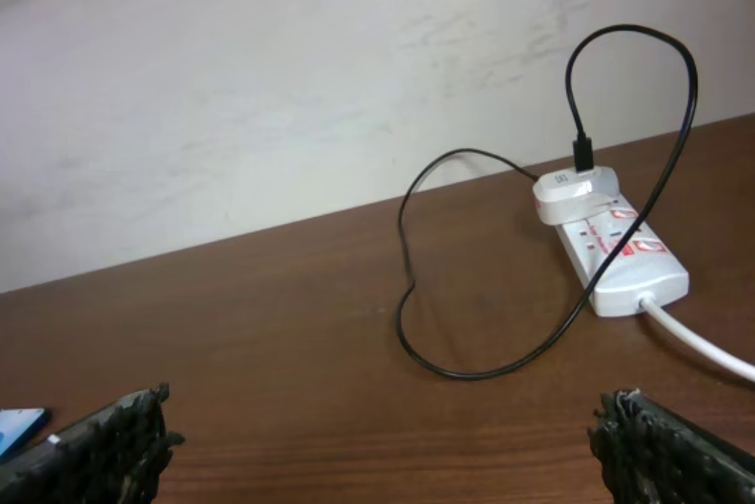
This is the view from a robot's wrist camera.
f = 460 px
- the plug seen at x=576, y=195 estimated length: 0.068 m
